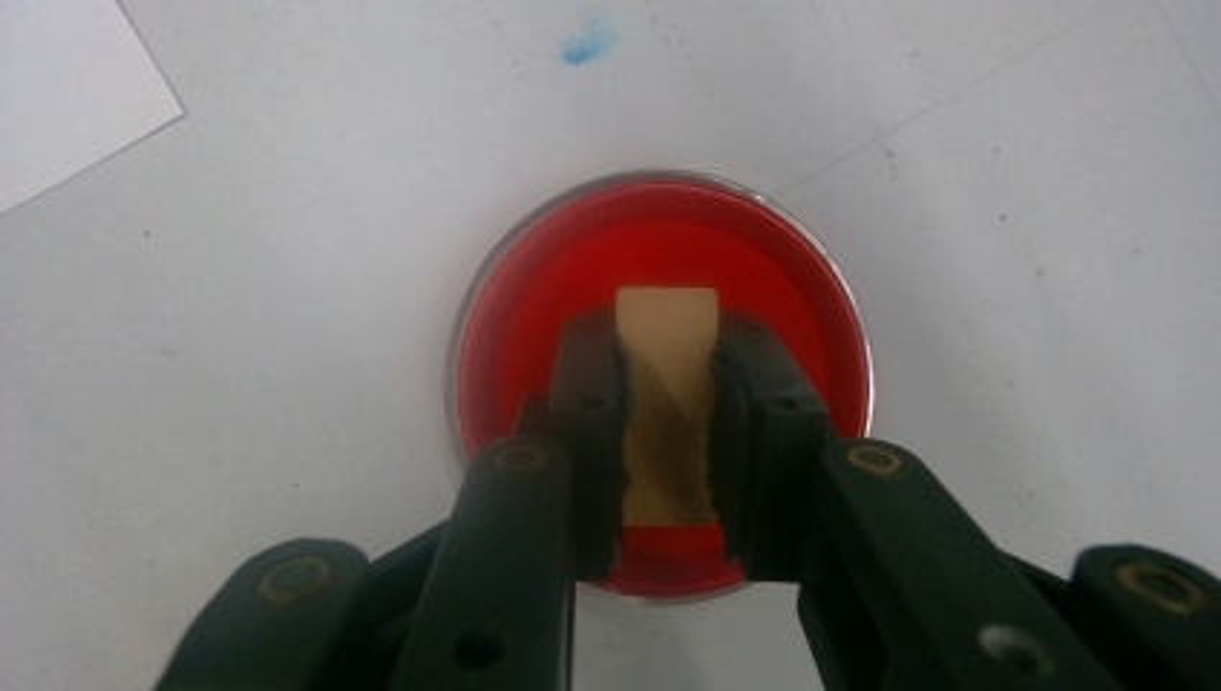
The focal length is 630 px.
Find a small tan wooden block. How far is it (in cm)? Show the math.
Location: (666, 321)
Edge pixels: (668, 289), (668, 522)
Size in the image = 522 - 289 = 233 px
Actual size ≈ 3.6 cm
Depth = focal length · actual size / size in the image = 630 · 3.6 / 233 = 9.7 cm
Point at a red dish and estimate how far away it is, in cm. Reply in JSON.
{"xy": [646, 228], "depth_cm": 11.9}
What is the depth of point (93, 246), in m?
0.120
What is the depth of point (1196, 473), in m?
0.141
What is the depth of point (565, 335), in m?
0.111
